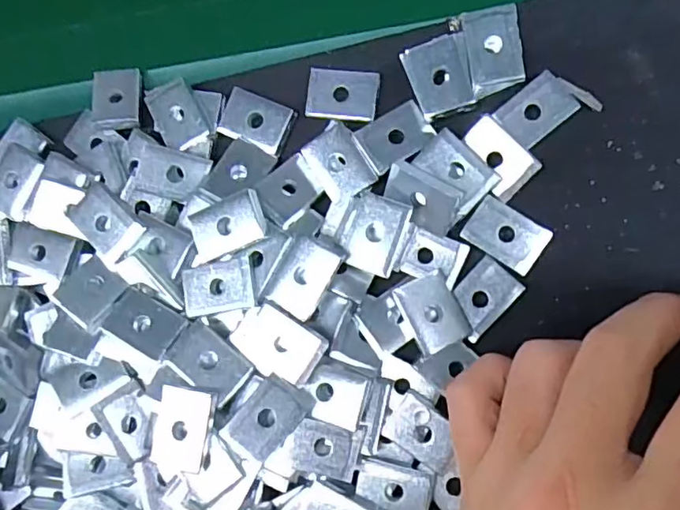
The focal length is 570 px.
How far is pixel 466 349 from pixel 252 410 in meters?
0.08

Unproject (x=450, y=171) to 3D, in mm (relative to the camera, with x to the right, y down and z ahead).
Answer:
(41, -31, 210)

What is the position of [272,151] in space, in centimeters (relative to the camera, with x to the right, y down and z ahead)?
(-2.7, -4.2, 22.9)

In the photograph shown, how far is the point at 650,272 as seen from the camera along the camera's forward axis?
205 millimetres

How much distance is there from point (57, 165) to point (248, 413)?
0.13 metres

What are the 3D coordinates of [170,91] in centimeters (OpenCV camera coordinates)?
(-6.9, -6.6, 23.1)

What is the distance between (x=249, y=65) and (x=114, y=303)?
0.365ft

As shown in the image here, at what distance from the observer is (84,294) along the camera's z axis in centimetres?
21.9

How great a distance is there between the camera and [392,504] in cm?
20.9

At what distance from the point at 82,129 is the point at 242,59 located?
75mm

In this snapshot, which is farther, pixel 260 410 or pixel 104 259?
pixel 104 259

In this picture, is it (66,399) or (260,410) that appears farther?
(66,399)

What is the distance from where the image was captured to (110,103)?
0.24m

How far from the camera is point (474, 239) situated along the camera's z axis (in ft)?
0.71

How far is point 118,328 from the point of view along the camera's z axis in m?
0.21

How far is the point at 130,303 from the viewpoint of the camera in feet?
0.70

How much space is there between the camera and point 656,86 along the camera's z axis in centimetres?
20.7

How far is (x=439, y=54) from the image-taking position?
21.2 cm

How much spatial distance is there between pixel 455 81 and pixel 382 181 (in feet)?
0.15

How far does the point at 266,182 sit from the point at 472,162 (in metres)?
0.08
